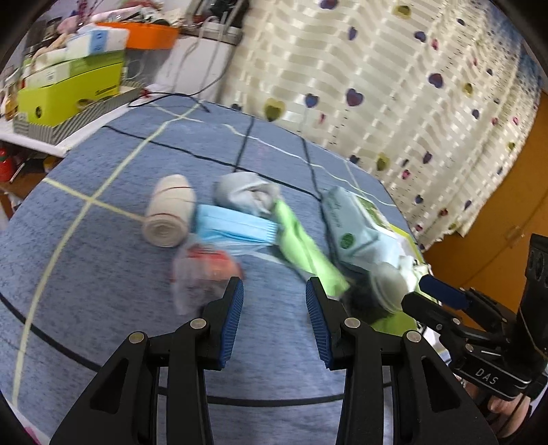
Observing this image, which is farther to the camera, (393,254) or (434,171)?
(434,171)

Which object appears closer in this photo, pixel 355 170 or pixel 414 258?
pixel 414 258

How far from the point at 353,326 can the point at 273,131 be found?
548 mm

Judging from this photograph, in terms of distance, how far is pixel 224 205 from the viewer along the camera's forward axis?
224 millimetres

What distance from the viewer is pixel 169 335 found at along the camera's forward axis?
0.071 meters

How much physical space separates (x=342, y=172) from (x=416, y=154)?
17.98 inches

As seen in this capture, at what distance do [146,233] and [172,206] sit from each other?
1.42 inches

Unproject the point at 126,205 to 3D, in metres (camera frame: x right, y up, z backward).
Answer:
(-0.168, 0.028, -0.198)

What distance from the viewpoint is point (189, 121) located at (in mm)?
383

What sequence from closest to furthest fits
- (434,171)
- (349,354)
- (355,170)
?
(349,354)
(355,170)
(434,171)

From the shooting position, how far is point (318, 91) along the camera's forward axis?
52.3 centimetres

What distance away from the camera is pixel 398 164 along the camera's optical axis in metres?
0.690

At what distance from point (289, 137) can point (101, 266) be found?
53.7 centimetres

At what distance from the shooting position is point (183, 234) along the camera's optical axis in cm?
18.7

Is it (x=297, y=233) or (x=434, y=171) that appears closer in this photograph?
(x=297, y=233)

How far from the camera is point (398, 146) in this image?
0.659 m

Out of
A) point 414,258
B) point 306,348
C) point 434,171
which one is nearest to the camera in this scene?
point 306,348

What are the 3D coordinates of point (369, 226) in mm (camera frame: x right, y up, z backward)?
(135, 5, -272)

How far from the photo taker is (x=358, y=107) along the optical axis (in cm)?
59.3

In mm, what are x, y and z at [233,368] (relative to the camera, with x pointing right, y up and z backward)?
(-33, -117, -147)

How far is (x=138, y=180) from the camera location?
22.8 cm

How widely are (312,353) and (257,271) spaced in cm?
10.7

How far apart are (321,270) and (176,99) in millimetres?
551
